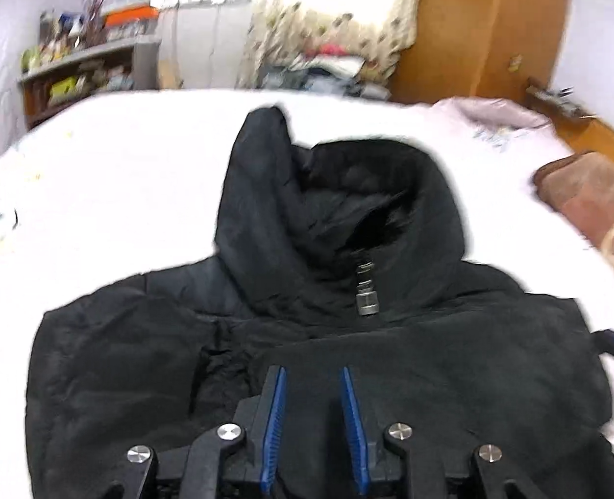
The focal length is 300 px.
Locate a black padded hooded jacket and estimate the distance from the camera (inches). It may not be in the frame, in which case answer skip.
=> x=315, y=351, 6.0 in
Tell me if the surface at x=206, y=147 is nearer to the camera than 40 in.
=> Yes.
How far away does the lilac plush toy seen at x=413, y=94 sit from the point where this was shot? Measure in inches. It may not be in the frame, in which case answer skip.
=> skip
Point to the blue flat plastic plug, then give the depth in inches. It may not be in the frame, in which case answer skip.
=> skip
